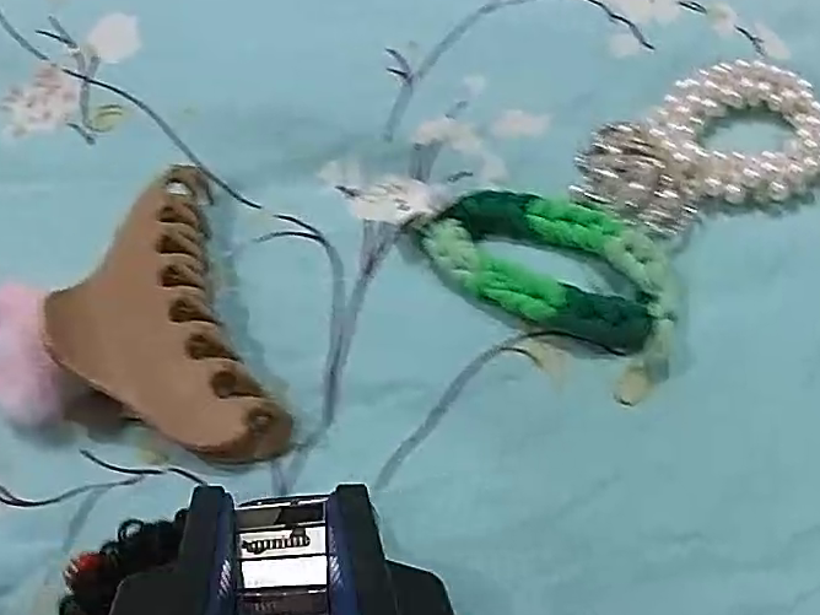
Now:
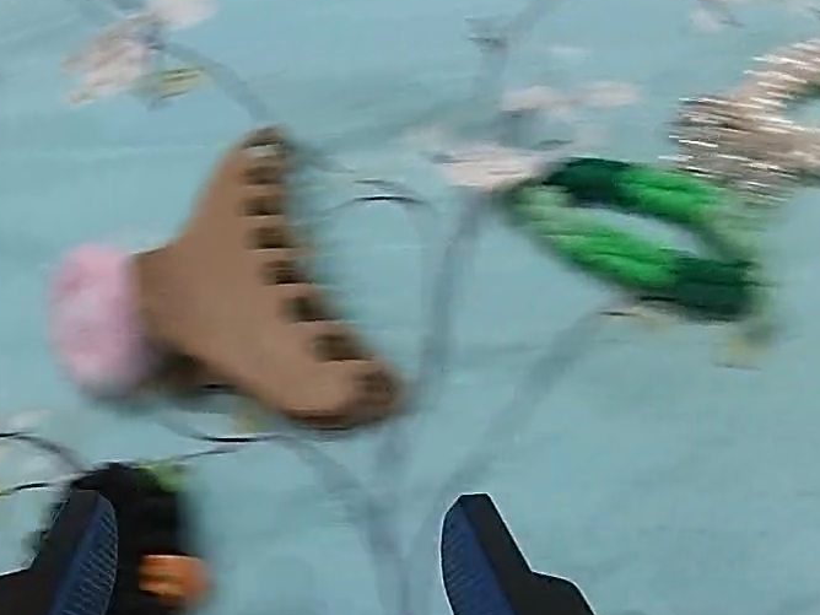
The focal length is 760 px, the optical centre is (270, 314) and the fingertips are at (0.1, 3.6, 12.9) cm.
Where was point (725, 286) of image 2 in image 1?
[622, 321]
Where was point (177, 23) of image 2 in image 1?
[110, 58]
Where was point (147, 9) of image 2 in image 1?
[83, 44]
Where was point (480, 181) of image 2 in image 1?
[386, 215]
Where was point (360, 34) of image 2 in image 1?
[280, 68]
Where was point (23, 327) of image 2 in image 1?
out of view
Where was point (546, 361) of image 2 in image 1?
[440, 397]
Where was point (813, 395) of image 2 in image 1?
[715, 433]
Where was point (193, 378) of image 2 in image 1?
[107, 411]
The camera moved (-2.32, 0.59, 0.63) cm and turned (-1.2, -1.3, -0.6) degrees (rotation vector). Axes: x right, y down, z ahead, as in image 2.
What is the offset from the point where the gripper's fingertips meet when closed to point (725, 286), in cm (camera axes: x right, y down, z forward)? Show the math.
In image 1: (622, 321)
Lens distortion: too large to triangulate
Depth ≈ 16.6 cm
Right of the camera ≈ 11.4 cm
Down from the camera ≈ -0.7 cm
Offset = (right, down, depth) − fingertips = (11.4, -0.7, 16.6) − (0.1, 3.6, 12.9) = (11.3, -4.3, 3.7) cm
Between the fingers? no
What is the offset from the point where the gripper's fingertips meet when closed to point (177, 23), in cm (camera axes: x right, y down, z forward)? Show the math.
In image 1: (110, 58)
Lens distortion: too large to triangulate
Depth ≈ 31.6 cm
Right of the camera ≈ -4.1 cm
Down from the camera ≈ -12.8 cm
Offset = (right, down, depth) − fingertips = (-4.1, -12.8, 31.6) − (0.1, 3.6, 12.9) = (-4.2, -16.4, 18.7) cm
Between the fingers? no
